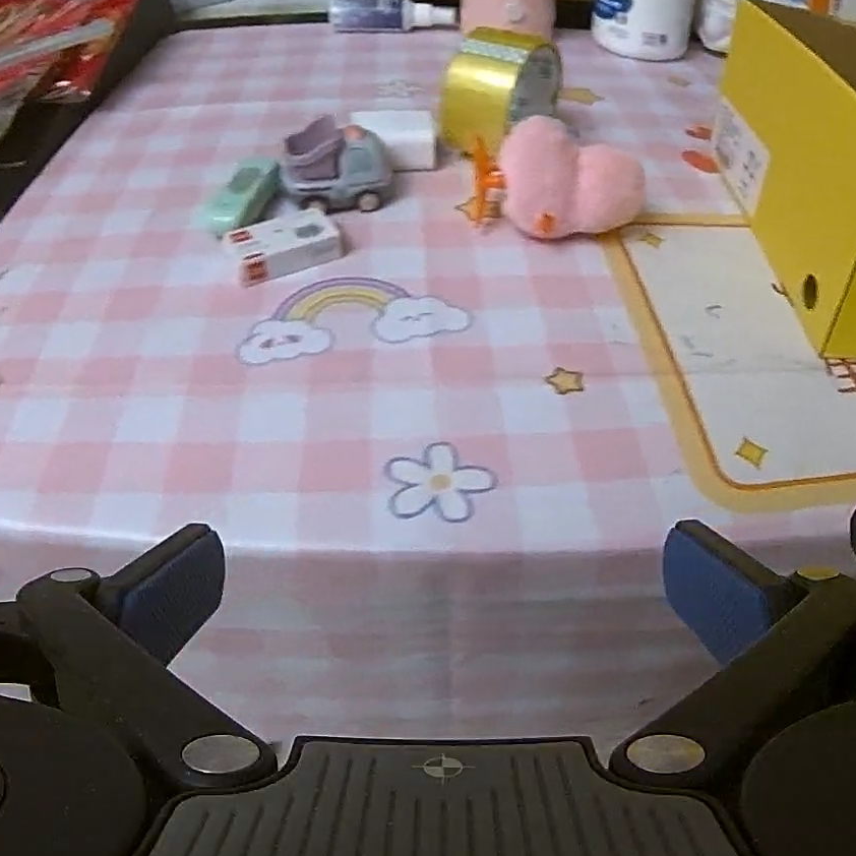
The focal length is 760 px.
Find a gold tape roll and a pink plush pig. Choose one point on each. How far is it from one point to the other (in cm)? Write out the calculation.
Gold tape roll: at (502, 80), depth ≈ 41.4 cm
Pink plush pig: at (564, 190), depth ≈ 37.7 cm
Gap across the image ≈ 7.8 cm
Depth gap = 41.4 - 37.7 = 3.7 cm
Distance = √(gap across the image² + depth gap²) = √(7.8² + 3.7²) = 8.6 cm
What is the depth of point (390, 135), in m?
0.443
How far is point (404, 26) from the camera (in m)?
0.667
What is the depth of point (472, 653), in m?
0.276
